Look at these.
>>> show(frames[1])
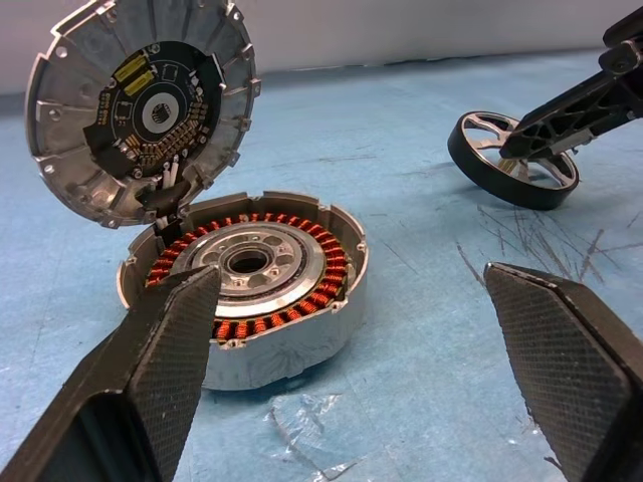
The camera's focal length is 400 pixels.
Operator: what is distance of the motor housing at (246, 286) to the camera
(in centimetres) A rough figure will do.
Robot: 16 cm
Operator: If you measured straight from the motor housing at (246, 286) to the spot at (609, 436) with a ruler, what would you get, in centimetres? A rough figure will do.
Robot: 12 cm
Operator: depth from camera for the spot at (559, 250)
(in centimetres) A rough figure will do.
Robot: 22 cm
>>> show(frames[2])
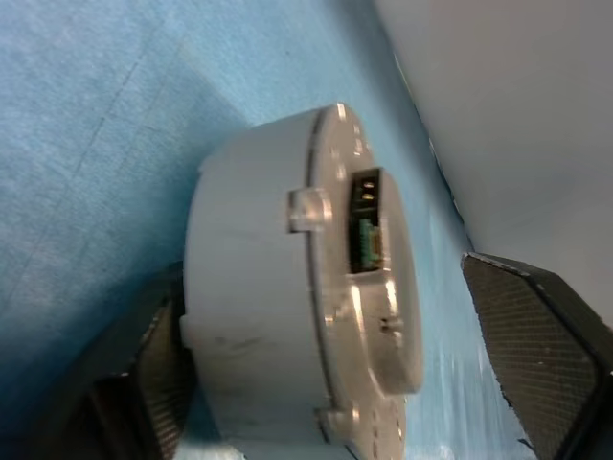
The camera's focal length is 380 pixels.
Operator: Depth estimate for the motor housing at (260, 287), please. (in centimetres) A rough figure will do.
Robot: 7 cm
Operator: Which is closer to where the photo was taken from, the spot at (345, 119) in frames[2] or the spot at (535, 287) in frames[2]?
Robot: The spot at (535, 287) in frames[2]
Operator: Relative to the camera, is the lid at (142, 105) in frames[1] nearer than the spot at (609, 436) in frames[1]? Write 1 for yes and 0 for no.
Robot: 0
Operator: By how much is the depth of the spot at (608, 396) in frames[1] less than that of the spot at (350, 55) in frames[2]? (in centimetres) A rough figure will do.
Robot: 19 cm
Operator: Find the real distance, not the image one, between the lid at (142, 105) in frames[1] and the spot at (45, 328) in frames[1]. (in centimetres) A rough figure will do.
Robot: 12 cm
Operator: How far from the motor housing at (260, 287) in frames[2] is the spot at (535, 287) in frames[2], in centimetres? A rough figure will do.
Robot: 5 cm
